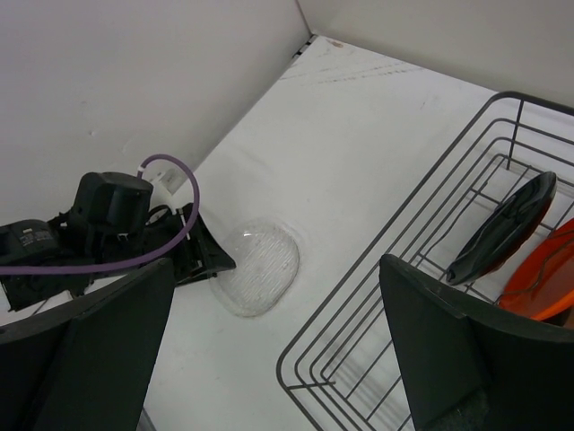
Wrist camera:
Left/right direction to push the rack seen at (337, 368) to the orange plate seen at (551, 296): right.
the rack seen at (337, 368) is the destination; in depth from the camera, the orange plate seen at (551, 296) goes farther
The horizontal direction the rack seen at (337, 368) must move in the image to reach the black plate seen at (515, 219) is right.
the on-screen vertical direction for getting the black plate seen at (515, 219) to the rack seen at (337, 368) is down
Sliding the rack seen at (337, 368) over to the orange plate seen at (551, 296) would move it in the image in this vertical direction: up.
